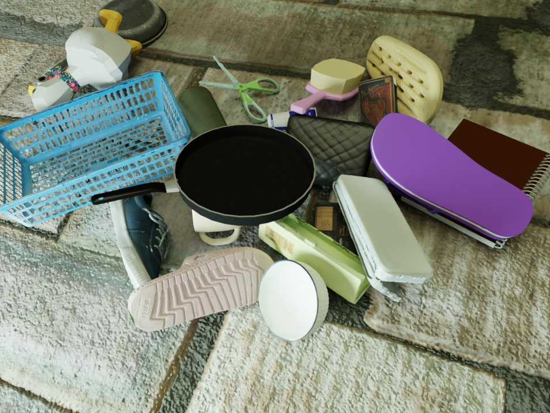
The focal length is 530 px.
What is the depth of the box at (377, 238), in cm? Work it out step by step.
Edges: (339, 175), (401, 299)
Physical size parallel to the image plane ≈ 20.7 cm
Size in the image = √((401 − 339)² + (299 − 175)²) = 139 px
Depth = focal length × physical size / size in the image = 530 × 20.7 / 139 = 78.9 cm
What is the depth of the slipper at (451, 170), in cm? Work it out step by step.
Edges: (374, 131), (521, 232)
Physical size parallel to the image plane ≈ 28.8 cm
Size in the image = √((521 − 374)² + (232 − 131)²) = 178 px
Depth = focal length × physical size / size in the image = 530 × 28.8 / 178 = 85.8 cm
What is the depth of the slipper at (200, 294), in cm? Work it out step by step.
Edges: (127, 302), (273, 262)
Physical size parallel to the image plane ≈ 23.6 cm
Size in the image = √((273 − 127)² + (302 − 262)²) = 151 px
Depth = focal length × physical size / size in the image = 530 × 23.6 / 151 = 82.8 cm
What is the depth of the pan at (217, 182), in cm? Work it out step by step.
Edges: (92, 203), (314, 168)
Physical size parallel to the image plane ≈ 35.8 cm
Size in the image = √((314 − 92)² + (203 − 168)²) = 225 px
Depth = focal length × physical size / size in the image = 530 × 35.8 / 225 = 84.3 cm
